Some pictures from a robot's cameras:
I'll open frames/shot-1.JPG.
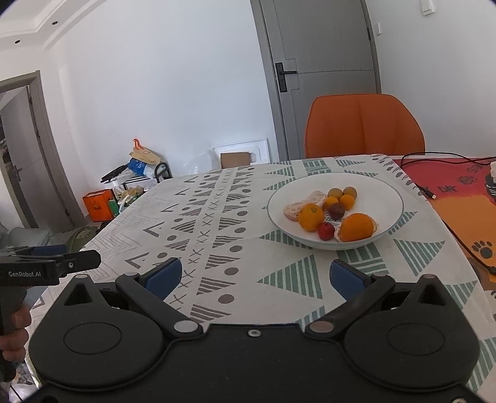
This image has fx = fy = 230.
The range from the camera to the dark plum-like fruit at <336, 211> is 33 cm.
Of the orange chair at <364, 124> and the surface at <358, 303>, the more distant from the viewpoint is the orange chair at <364, 124>.
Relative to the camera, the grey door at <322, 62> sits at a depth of 141 cm.
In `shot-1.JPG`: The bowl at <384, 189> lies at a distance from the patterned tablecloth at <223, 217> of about 28 cm.
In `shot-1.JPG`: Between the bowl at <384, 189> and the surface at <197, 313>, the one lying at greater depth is the bowl at <384, 189>.
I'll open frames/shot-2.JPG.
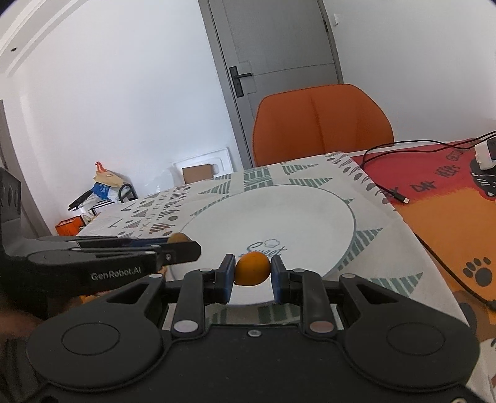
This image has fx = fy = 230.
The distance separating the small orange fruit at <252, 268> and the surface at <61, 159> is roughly 249 cm.
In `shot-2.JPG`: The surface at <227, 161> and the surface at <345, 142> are 112 cm apart.
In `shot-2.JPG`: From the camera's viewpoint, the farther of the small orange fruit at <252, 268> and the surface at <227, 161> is the surface at <227, 161>.
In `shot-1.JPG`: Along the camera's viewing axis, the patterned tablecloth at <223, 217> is 41 cm out.
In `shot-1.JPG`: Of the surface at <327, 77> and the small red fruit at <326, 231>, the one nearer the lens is the small red fruit at <326, 231>.
